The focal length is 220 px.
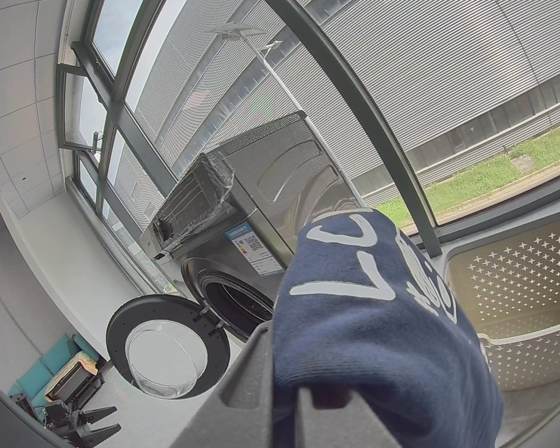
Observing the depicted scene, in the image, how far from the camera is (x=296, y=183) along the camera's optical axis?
44.8cm

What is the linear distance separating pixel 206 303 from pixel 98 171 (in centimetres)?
285.9

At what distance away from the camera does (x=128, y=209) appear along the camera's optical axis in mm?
2601

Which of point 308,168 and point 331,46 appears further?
point 331,46

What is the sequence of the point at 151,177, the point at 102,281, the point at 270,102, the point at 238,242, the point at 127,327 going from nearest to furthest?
1. the point at 238,242
2. the point at 127,327
3. the point at 270,102
4. the point at 151,177
5. the point at 102,281

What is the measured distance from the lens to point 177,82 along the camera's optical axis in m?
1.142

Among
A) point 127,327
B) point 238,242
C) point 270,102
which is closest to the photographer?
point 238,242

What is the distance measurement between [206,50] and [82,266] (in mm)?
3924

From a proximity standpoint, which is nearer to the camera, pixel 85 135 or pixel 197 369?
pixel 197 369

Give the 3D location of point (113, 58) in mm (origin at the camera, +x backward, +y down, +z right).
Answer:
(-1254, -1368, -1403)

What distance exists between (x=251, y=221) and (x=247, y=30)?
0.991 meters

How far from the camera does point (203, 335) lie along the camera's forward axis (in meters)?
0.696

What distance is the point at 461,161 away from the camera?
750 millimetres

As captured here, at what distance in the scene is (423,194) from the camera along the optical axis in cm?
89.6

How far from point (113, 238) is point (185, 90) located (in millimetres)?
3466

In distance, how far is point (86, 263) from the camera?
9.791ft

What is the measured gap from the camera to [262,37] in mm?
785

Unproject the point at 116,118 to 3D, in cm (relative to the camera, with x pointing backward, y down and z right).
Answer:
(-142.1, -84.3, -134.8)

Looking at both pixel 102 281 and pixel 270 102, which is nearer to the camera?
pixel 270 102

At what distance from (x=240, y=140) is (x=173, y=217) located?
223 millimetres

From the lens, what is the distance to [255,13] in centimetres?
72.2

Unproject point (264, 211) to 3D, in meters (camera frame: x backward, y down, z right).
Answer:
(-0.361, -0.020, -0.025)

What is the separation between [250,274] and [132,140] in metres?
1.729
